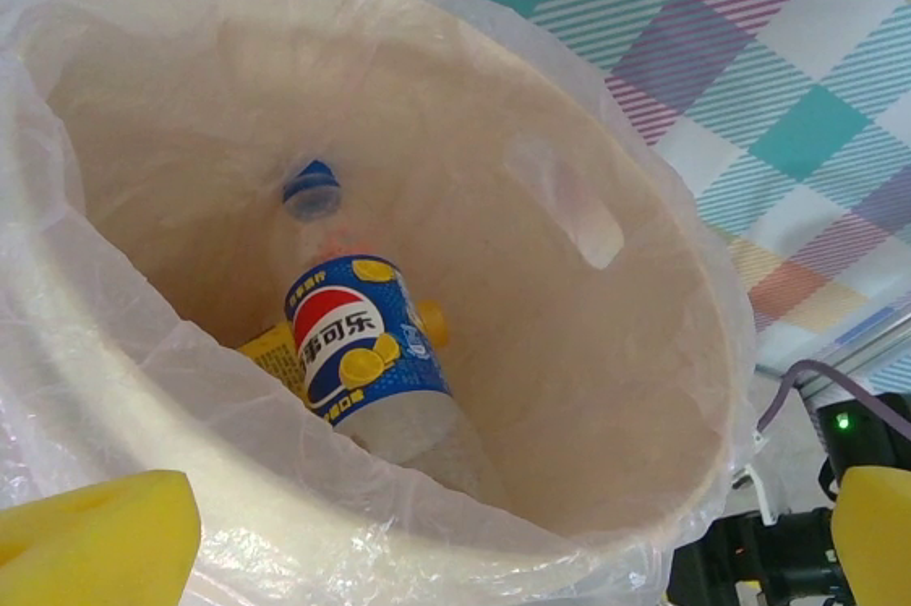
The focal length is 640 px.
- With x increasing rightward, is the step dx from the image centre to the blue cap @ (318, 175) positive?
- No
- Would the NumPy slice img[:, img.shape[1] // 2:] include the part of the bin @ (179, 73)?
- No
- Which way should the camera pan to push the blue cap @ (318, 175) out of the frame as quickly as possible: left or right?
- Right
